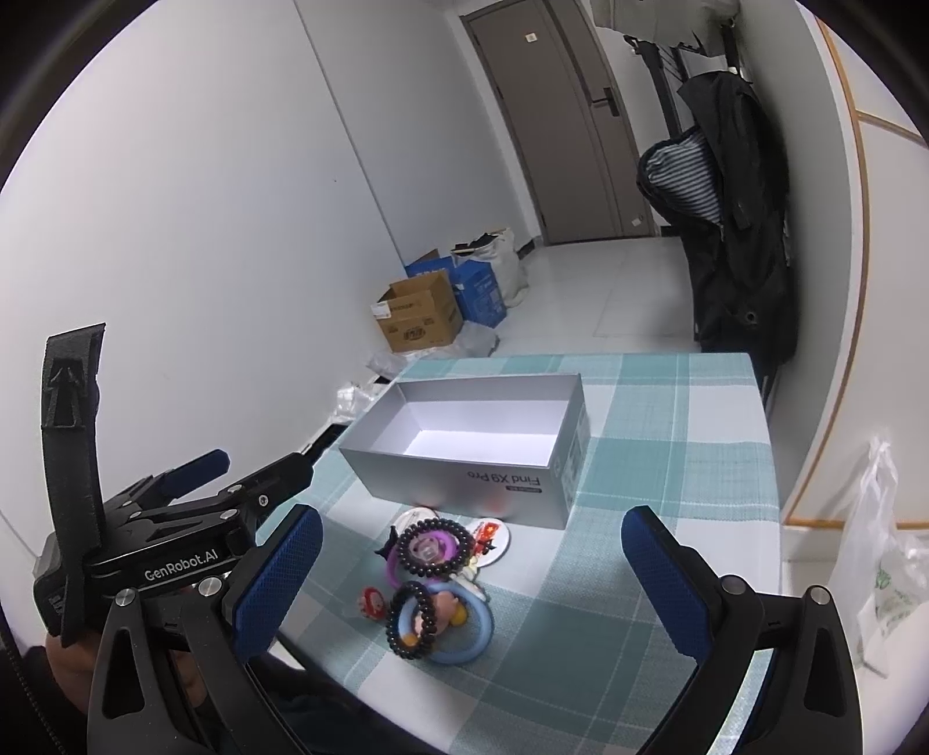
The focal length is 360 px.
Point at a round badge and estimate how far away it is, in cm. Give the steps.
Pixel: (492, 536)
Opposite edges: (475, 544), (510, 539)
Span in pixels = sqrt((510 - 475)^2 + (544 - 539)^2) = 35 px
Physical span: about 2.4 cm
Depth = focal length * physical span / span in pixels = 360 * 2.4 / 35 = 24.7 cm
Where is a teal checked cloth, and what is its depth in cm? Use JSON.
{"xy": [579, 672], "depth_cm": 14.3}
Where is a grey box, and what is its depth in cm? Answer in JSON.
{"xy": [475, 446], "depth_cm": 32.4}
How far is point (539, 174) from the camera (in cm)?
212.7
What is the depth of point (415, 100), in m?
1.332
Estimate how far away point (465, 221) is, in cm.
177.6
